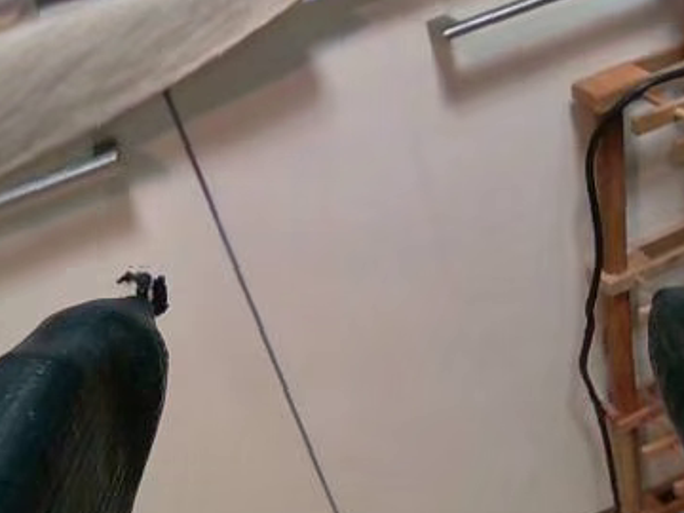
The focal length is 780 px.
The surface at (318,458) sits 69.9 centimetres from the camera.
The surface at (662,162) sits 61.3 centimetres from the camera.
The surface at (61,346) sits 7.8 centimetres from the camera.
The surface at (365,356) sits 65.4 centimetres from the camera.
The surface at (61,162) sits 48.9 centimetres from the camera.
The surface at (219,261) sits 57.1 centimetres from the camera.
